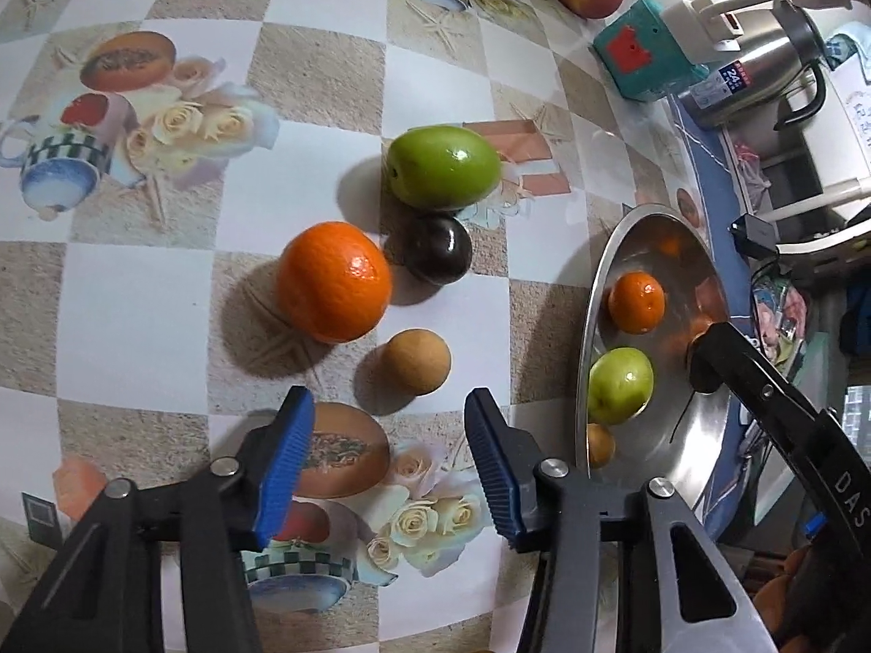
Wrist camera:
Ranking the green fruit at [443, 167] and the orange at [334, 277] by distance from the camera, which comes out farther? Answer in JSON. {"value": "green fruit"}
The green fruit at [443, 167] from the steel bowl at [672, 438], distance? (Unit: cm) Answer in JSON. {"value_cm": 27.3}
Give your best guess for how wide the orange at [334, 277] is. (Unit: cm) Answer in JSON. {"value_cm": 3.7}
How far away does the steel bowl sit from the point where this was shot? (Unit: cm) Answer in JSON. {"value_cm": 21.9}
